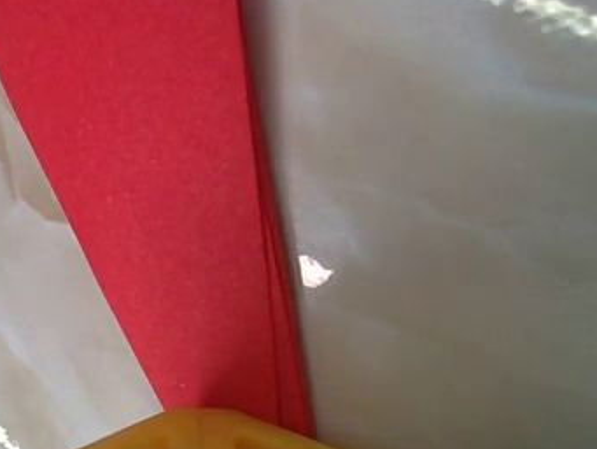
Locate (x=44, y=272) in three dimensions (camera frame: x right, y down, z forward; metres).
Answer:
(-0.040, 0.008, 0.104)

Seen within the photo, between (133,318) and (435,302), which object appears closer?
(435,302)

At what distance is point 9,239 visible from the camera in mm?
107

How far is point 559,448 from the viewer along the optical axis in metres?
0.07

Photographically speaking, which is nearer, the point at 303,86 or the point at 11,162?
the point at 303,86

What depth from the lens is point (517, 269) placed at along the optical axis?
0.07m

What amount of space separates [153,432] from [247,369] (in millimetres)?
13

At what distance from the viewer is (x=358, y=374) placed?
0.08 m

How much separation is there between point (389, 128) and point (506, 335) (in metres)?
0.02

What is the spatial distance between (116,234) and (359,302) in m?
0.04

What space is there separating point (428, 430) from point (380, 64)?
38 mm

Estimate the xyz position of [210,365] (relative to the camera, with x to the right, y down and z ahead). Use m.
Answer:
(-0.011, 0.018, 0.088)

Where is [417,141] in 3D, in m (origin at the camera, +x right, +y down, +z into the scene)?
(0.011, -0.008, 0.068)

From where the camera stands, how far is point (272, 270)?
0.08 meters

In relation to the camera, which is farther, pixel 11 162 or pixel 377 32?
pixel 11 162

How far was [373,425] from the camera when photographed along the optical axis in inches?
3.10

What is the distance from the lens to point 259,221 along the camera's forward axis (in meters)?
0.08

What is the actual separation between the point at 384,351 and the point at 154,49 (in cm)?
4.3

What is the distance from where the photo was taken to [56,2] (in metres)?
0.09

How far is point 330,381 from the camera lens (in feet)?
0.26
